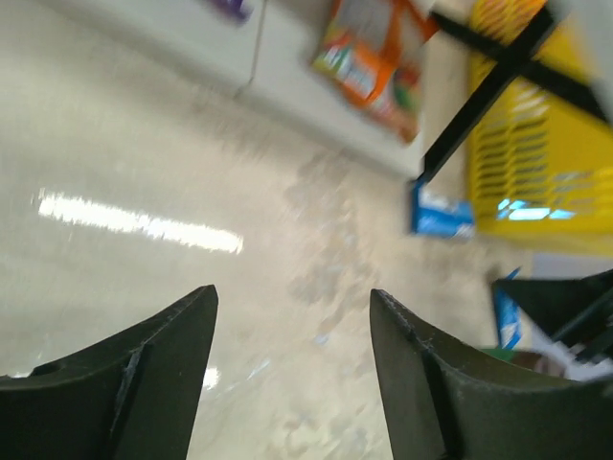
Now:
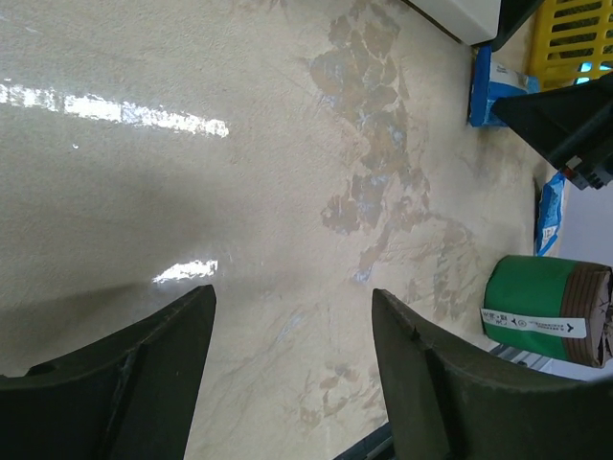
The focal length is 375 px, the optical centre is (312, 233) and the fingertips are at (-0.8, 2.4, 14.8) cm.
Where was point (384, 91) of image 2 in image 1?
[337, 208]
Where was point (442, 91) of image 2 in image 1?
[386, 210]
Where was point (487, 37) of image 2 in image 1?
[414, 176]
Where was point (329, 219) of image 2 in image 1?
[293, 292]
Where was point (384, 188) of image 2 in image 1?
[339, 274]
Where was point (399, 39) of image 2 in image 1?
[348, 177]
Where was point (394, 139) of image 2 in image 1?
[346, 240]
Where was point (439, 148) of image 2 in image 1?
[386, 248]
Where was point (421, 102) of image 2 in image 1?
[369, 216]
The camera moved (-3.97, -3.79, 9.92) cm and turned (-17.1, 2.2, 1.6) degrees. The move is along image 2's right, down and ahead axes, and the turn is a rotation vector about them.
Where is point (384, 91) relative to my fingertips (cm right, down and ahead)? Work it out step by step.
Same point in image 1: (337, 208)
Lens distortion: small
Corrected for the turn = (337, 208) rotated by (17.1, -2.2, -1.6) degrees = (321, 89)
Shift in x = 321 - 384 = -63 px
Pixels from centre = 321 - 312 = 9 px
Depth = (focal length × move right - pixels from centre × move ahead) / shift = (375 × (-3.97) - 9 × 9.92) / (-63) = (-1488.75 - 89.28) / (-63) = -1578.03 / (-63) = 25.0 cm
Right of the camera = (x - centre x) × depth / focal length = (384 - 312) × 25.0 / 375 = 4.8 cm
Down from the camera = (y - centre y) × depth / focal length = (91 - 233) × 25.0 / 375 = -9.5 cm
Offset = (right, down, depth) - fingertips = (4.8, -9.5, 25.0) - (-0.8, 2.4, 14.8) = (5.6, -11.9, 10.2) cm
Is that point where the fingertips would close? no
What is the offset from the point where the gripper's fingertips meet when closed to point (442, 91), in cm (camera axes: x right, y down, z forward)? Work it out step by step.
Same point in image 1: (386, 210)
Lens distortion: small
Corrected for the turn = (386, 210) rotated by (17.1, -2.2, -1.6) degrees = (373, 91)
Shift in x = 373 - 442 = -69 px
Pixels from centre = 373 - 312 = 61 px
Depth = (focal length × move right - pixels from centre × move ahead) / shift = (375 × (-3.97) - 61 × 9.92) / (-69) = (-1488.75 - 605.12) / (-69) = -2093.87 / (-69) = 30.3 cm
Right of the camera ≈ 10.7 cm
Down from the camera ≈ -11.6 cm
Offset = (right, down, depth) - fingertips = (10.7, -11.6, 30.3) - (-0.8, 2.4, 14.8) = (11.5, -14.0, 15.5) cm
Is that point where the fingertips would close? no
